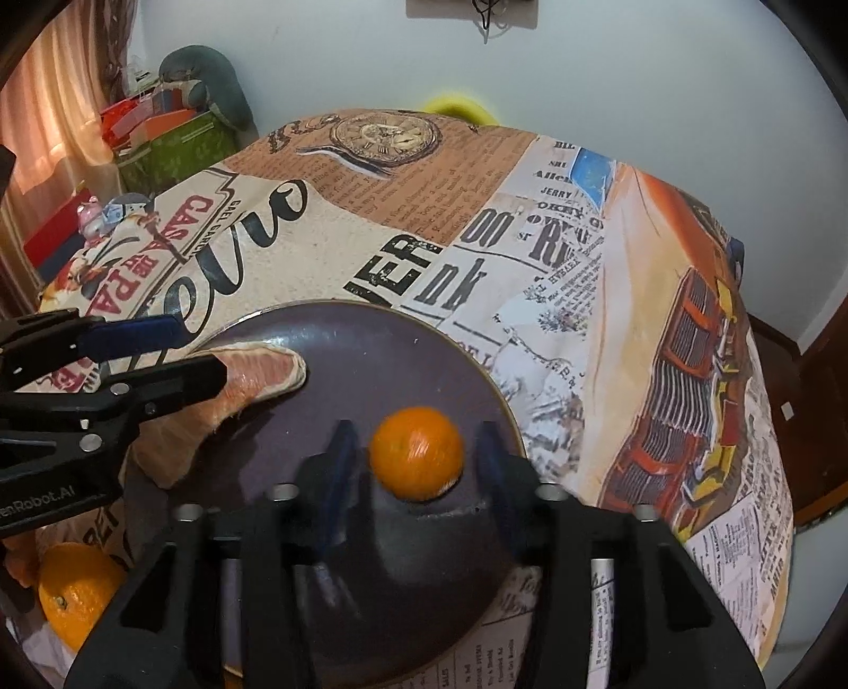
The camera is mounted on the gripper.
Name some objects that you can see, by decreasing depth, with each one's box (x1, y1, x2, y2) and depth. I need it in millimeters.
- yellow round object: [421, 94, 499, 126], 841 mm
- orange fruit: [369, 407, 464, 501], 113 mm
- dark round plate: [127, 301, 523, 688], 105 mm

